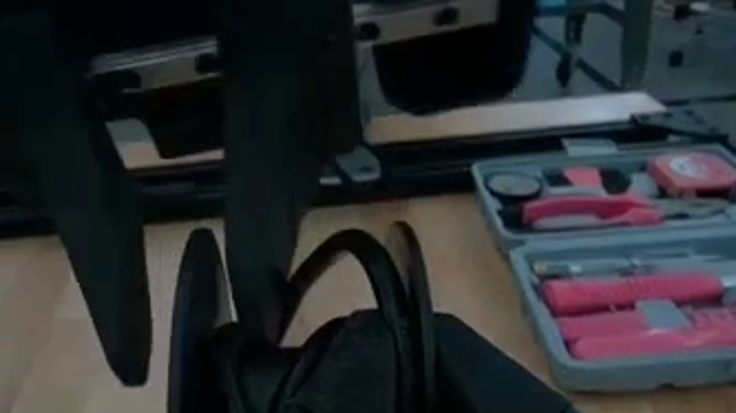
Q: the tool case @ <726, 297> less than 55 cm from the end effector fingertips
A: yep
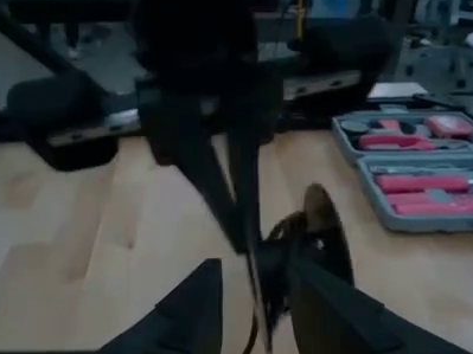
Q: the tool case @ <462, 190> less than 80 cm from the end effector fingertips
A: yep
